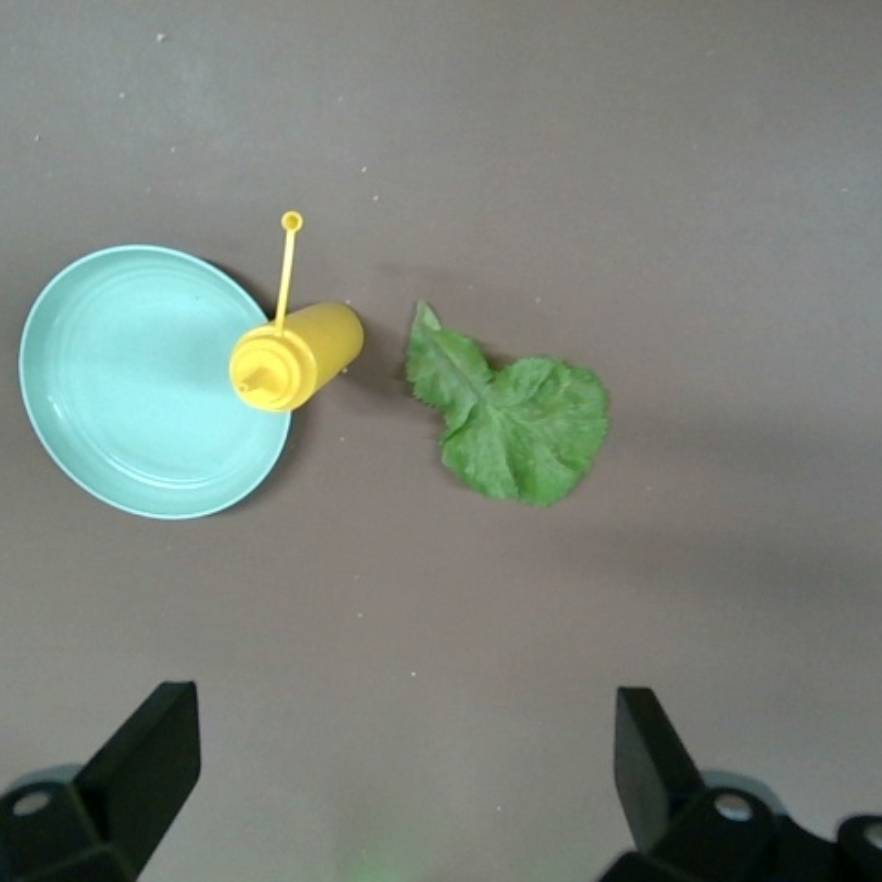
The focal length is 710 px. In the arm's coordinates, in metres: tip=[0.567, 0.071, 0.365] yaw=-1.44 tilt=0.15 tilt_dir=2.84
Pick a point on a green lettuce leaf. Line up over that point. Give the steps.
Green lettuce leaf: at (526, 423)
Going straight down, the gripper lands at: (471, 403)
Offset right in the picture ~ 0.039 m
Offset up in the picture ~ -0.014 m
Picture right, in the arm's axes = (cos(yaw), sin(yaw)) = (cos(-1.44), sin(-1.44)) = (0.130, -0.991)
Picture up, in the arm's axes = (-sin(yaw), cos(yaw)) = (0.991, 0.130)
Move = offset right * picture right + offset up * picture up = 0.039 * (0.130, -0.991) + (-0.014) * (0.991, 0.130) = (-0.009, -0.040) m
Target = tip + move = (0.567, 0.071) + (-0.009, -0.040) = (0.558, 0.031) m
Distance to move = sqrt((-0.009)**2 + (-0.040)**2) = 0.041 m
Lined up already (within 0.02 m)? 0.041 >= 0.02, so no
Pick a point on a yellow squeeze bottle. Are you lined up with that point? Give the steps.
Yellow squeeze bottle: at (291, 357)
Going straight down, the gripper lands at: (471, 403)
Offset right in the picture ~ -0.087 m
Offset up in the picture ~ 0.052 m
Picture right, in the arm's axes = (cos(yaw), sin(yaw)) = (cos(-1.44), sin(-1.44)) = (0.130, -0.991)
Picture up, in the arm's axes = (-sin(yaw), cos(yaw)) = (0.991, 0.130)
Move = offset right * picture right + offset up * picture up = -0.087 * (0.130, -0.991) + 0.052 * (0.991, 0.130) = (0.040, 0.093) m
Target = tip + move = (0.567, 0.071) + (0.040, 0.093) = (0.607, 0.164) m
Distance to move = sqrt(0.040**2 + 0.093**2) = 0.101 m
Lined up (within 0.02 m)? 0.101 >= 0.02, so no
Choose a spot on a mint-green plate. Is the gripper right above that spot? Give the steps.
Mint-green plate: at (135, 408)
Going straight down, the gripper lands at: (471, 403)
Offset right in the picture ~ -0.252 m
Offset up in the picture ~ -0.005 m
Picture right, in the arm's axes = (cos(yaw), sin(yaw)) = (cos(-1.44), sin(-1.44)) = (0.130, -0.991)
Picture up, in the arm's axes = (-sin(yaw), cos(yaw)) = (0.991, 0.130)
Move = offset right * picture right + offset up * picture up = -0.252 * (0.130, -0.991) + (-0.005) * (0.991, 0.130) = (-0.038, 0.249) m
Target = tip + move = (0.567, 0.071) + (-0.038, 0.249) = (0.529, 0.320) m
Distance to move = sqrt((-0.038)**2 + 0.249**2) = 0.252 m
Lined up (within 0.02 m)? 0.252 >= 0.02, so no
